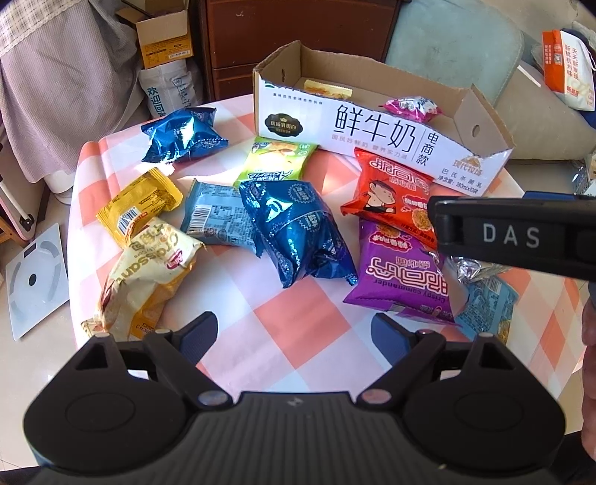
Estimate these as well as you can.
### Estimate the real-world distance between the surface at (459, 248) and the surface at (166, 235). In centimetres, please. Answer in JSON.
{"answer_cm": 19.1}

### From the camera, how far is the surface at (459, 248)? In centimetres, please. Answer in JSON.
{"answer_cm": 8.4}

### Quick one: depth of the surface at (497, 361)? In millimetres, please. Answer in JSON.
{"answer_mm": 68}

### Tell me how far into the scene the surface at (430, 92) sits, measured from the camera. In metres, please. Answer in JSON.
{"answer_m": 0.347}

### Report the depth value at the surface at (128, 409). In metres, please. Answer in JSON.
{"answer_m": 0.049}

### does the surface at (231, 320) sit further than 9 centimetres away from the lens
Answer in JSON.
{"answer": true}

